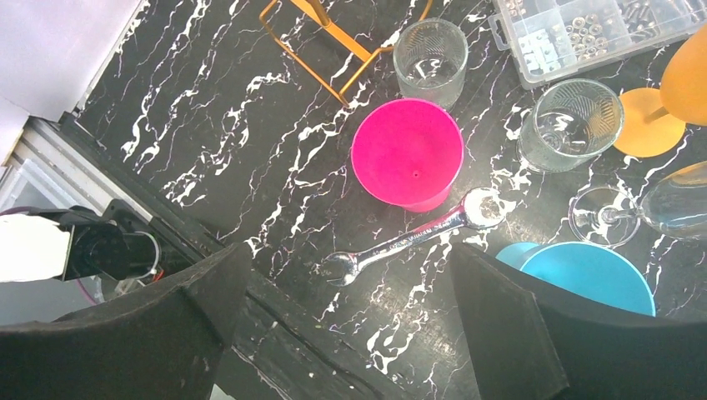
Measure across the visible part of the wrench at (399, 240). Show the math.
Actual size ~ 20.8 cm
Edges: (335, 266), (499, 201)
Size in pixels = sqrt((499 - 335)**2 + (266 - 201)**2) = 176 px
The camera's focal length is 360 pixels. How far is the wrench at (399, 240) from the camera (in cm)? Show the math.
Distance = focal length * actual size / size in pixels = 360 * 20.8 / 176 = 42.5 cm
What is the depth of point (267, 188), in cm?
48.0
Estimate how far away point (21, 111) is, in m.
0.57
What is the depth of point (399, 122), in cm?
28.9
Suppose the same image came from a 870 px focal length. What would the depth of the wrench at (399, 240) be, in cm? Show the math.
Distance = focal length * actual size / size in pixels = 870 * 20.8 / 176 = 102.8 cm
